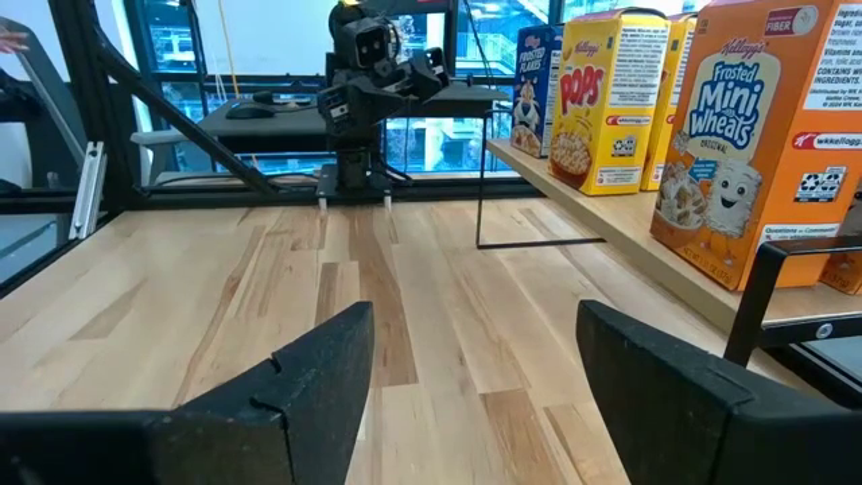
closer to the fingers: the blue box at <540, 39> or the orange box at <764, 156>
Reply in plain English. In the comparison of the blue box at <540, 39> and the orange box at <764, 156>, the gripper's nearest is the orange box.
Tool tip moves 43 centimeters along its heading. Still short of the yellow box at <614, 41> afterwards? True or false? false
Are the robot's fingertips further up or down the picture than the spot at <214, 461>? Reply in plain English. In the picture, the robot's fingertips appear further up.
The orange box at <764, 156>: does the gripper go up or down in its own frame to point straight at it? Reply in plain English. In the gripper frame, the vertical direction toward the orange box at <764, 156> is up.
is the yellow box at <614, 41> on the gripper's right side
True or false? true
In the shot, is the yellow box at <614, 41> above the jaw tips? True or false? True.
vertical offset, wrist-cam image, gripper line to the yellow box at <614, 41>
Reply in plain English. Relative to where the jaws point in the wrist view, the yellow box at <614, 41> is 7.9 centimeters up.
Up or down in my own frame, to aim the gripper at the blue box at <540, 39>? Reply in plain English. In the gripper's frame, pointing straight at the blue box at <540, 39> requires the gripper to move up.
